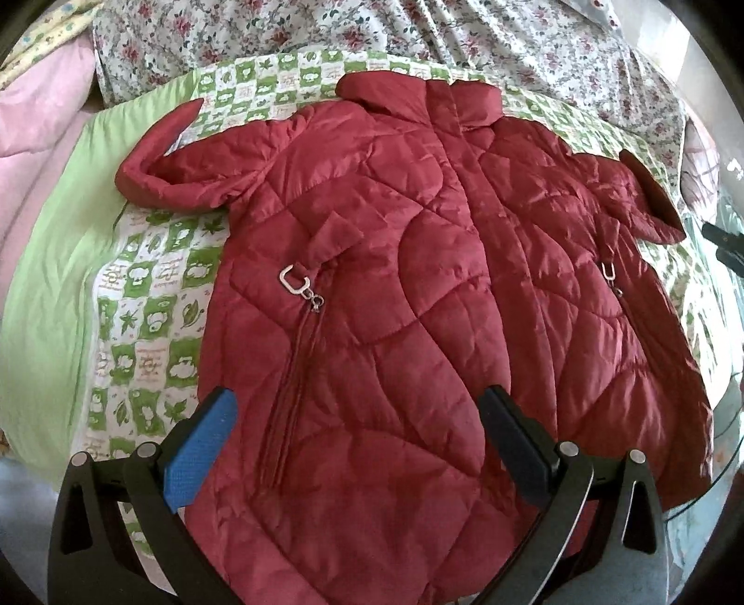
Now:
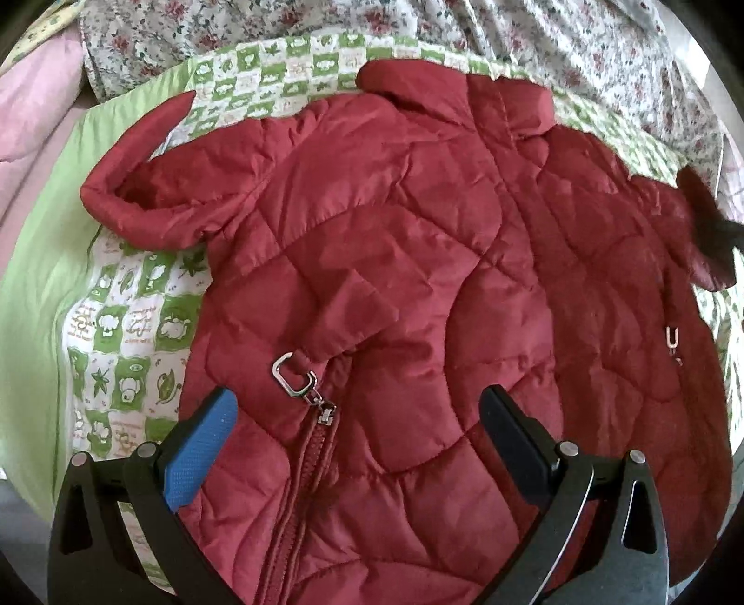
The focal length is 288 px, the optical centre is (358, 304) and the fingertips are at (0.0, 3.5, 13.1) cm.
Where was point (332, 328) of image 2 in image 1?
[320, 246]
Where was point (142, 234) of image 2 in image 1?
[179, 198]
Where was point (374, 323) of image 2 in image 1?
[348, 240]
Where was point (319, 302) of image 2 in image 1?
[311, 235]
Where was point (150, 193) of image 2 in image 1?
[178, 174]
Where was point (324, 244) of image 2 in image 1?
[314, 199]
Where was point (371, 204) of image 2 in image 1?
[345, 175]
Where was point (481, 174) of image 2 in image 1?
[429, 155]
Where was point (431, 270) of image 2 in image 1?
[386, 212]
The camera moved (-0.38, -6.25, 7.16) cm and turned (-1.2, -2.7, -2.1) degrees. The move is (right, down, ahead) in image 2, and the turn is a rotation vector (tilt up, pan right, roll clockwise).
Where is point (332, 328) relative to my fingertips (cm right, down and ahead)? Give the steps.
In image 1: (320, 246)
Lens distortion: small
Corrected for the turn = (320, 246) rotated by (1.2, 2.7, 2.1) degrees = (336, 239)
Parallax in y = 239 - 328 = -89 px
Pixels from centre = 239 - 304 = -65 px
Depth = (focal length * move down - pixels from centre * move ahead) / parallax = (288 * (-6.25) - (-65) * 7.16) / (-89) = (-1800 - (-465.4)) / (-89) = -1334.6 / (-89) = 15.0 cm
Right of the camera = (x - centre x) * depth / focal length = (332 - 358) * 15.0 / 288 = -1.4 cm
Down from the camera = (y - centre y) * depth / focal length = (328 - 304) * 15.0 / 288 = 1.2 cm
From the fingertips = (right, down, depth) - fingertips = (-1.4, 1.2, 15.0) - (0.0, 3.5, 13.1) = (-1.4, -2.3, 1.9) cm
Would closing now pinch that exact spot? no
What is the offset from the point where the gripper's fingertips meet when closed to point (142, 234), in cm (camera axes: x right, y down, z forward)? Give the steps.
In image 1: (179, 198)
Lens distortion: too large to triangulate
Depth by eye: about 16.0 cm
Right of the camera: about -15.6 cm
Down from the camera: about -5.1 cm
From the fingertips = (right, down, depth) - fingertips = (-15.6, -5.1, 16.0) - (0.0, 3.5, 13.1) = (-15.6, -8.6, 2.9) cm
Would closing now pinch that exact spot? no
